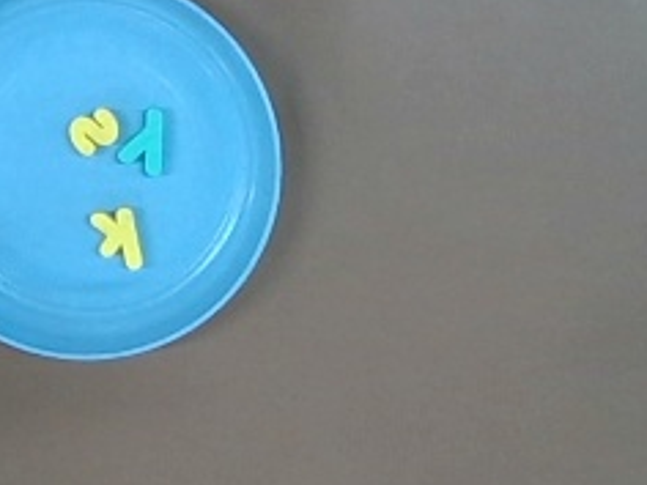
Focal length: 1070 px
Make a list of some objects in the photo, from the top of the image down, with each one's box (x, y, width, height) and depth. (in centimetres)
1. yellow letter: [69, 107, 52, 49], 54.4 cm
2. blue letter: [118, 107, 46, 71], 54.4 cm
3. yellow letter: [90, 206, 55, 65], 55.1 cm

